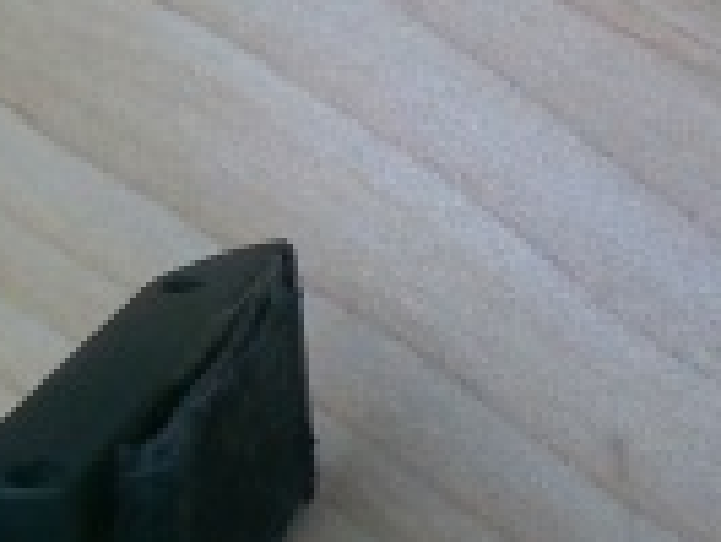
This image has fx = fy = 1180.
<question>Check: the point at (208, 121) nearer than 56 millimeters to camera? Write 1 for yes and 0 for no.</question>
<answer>0</answer>
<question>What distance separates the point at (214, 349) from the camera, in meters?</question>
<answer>~0.078 meters</answer>
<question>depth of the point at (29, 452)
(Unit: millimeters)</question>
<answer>~67 millimeters</answer>
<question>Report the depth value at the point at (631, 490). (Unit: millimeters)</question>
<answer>~101 millimeters</answer>
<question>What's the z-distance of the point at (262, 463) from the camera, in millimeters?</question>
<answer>~85 millimeters</answer>
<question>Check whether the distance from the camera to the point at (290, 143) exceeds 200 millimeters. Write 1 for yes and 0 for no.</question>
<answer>0</answer>
